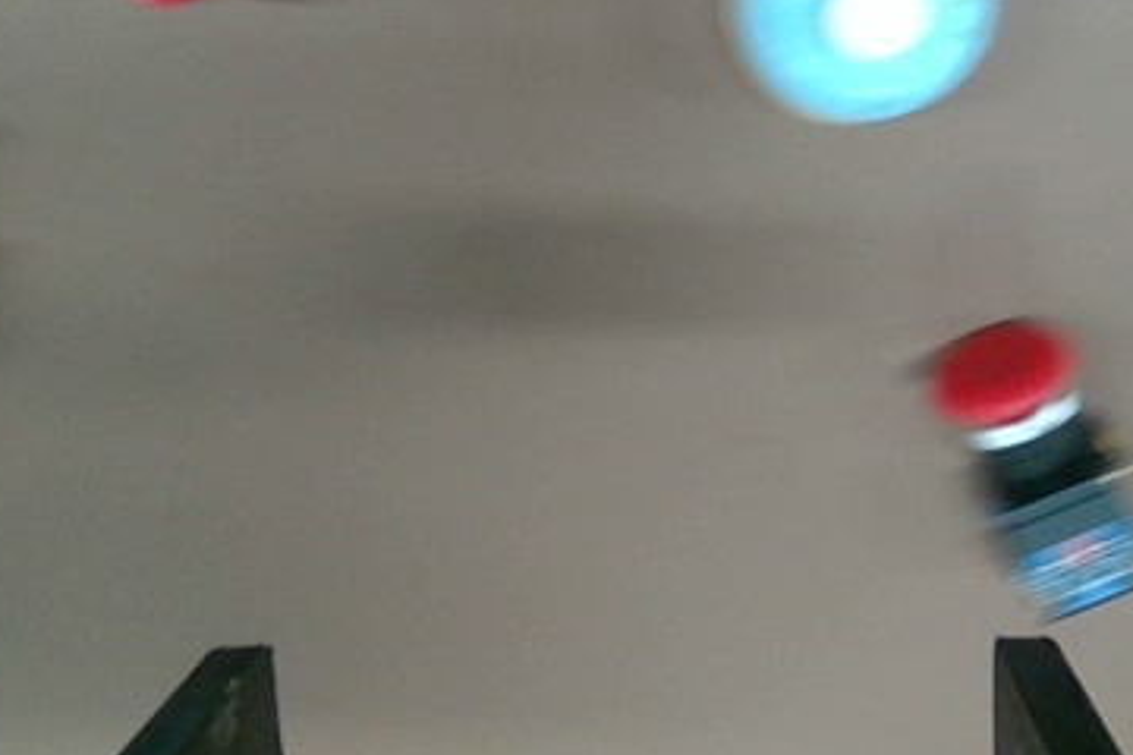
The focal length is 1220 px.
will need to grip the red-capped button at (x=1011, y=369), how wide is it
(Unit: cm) 4.0 cm.
